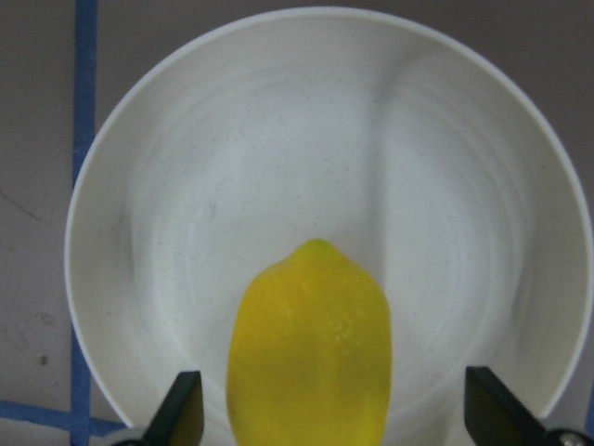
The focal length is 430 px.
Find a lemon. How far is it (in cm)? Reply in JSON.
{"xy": [312, 343], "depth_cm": 13.4}
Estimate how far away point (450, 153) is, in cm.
16.8
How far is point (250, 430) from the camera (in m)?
0.141
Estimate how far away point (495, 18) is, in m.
0.165
